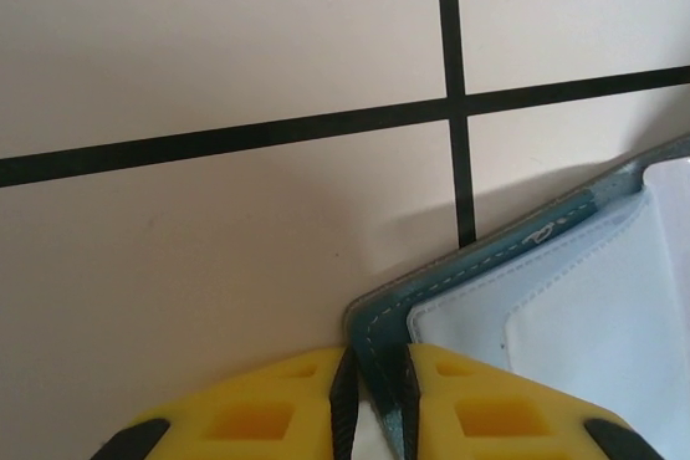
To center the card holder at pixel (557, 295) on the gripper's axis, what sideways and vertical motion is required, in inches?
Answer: 1.5 in right and 0.3 in up.
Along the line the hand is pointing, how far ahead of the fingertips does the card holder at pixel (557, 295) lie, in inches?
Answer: 0.4 in.
